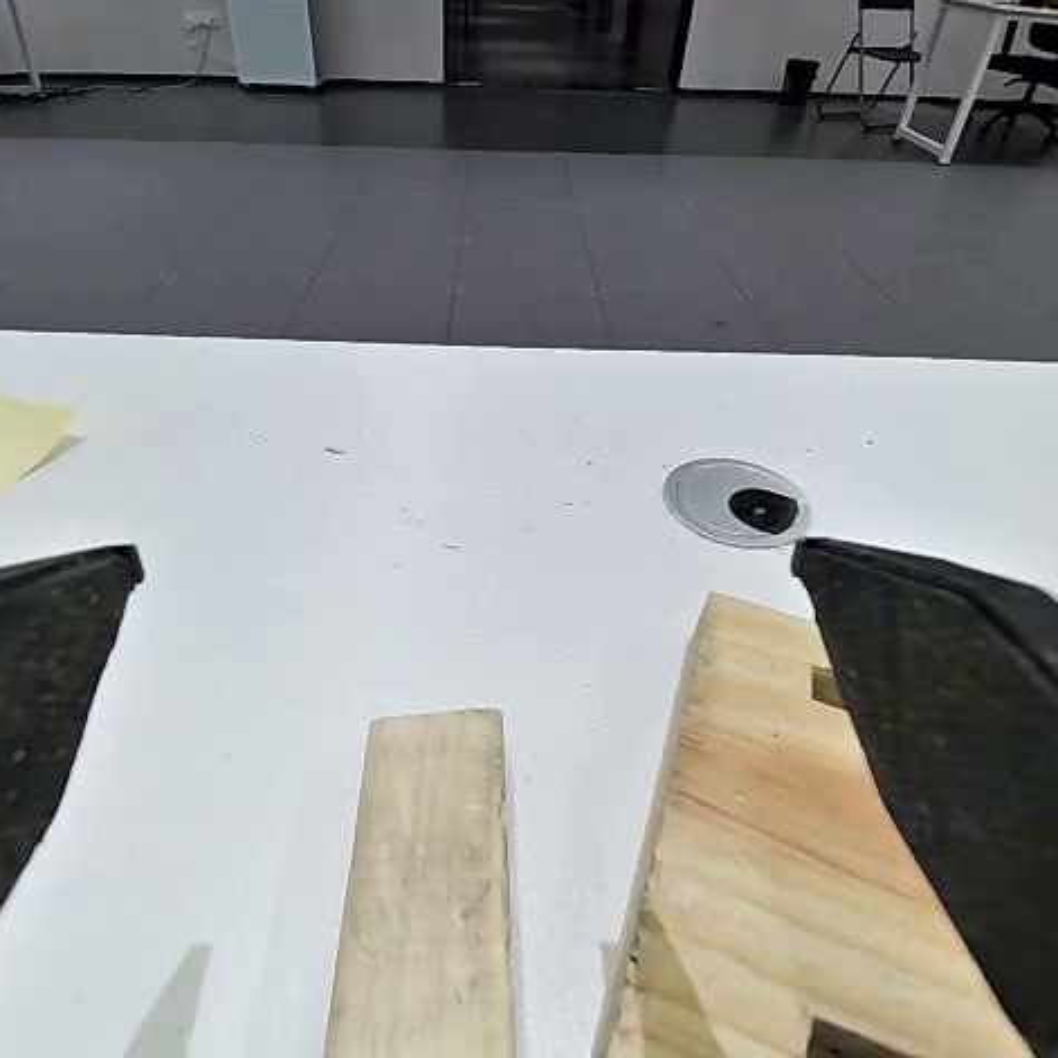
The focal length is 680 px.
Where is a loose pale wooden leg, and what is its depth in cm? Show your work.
Location: (425, 881)
Endpoints: (349, 883), (508, 883)
Apparent size = 508 − 349 = 159 px
True size ≈ 3.7 cm
Depth = focal length × true size / apparent size = 680 × 3.7 / 159 = 15.8 cm
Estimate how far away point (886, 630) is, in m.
0.08
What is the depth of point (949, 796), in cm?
6.8
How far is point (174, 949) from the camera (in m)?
0.16
